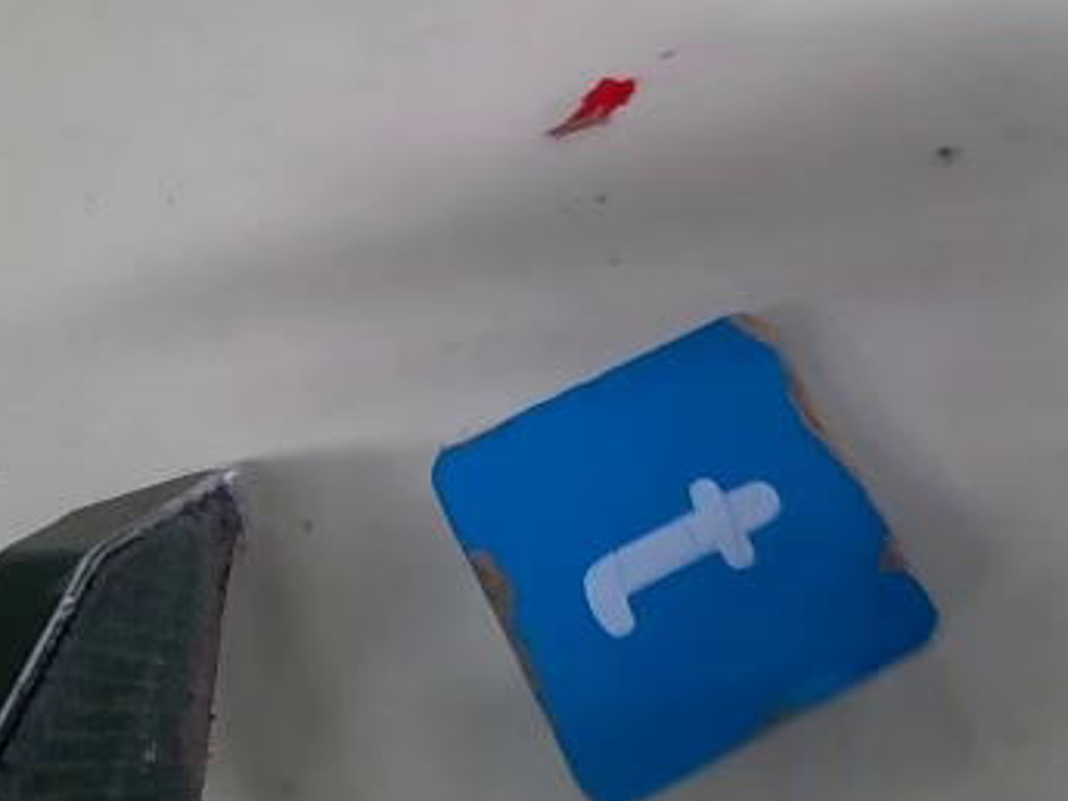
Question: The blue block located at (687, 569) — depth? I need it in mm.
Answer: 99 millimeters

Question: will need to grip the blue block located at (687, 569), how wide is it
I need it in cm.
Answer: 3.0 centimeters

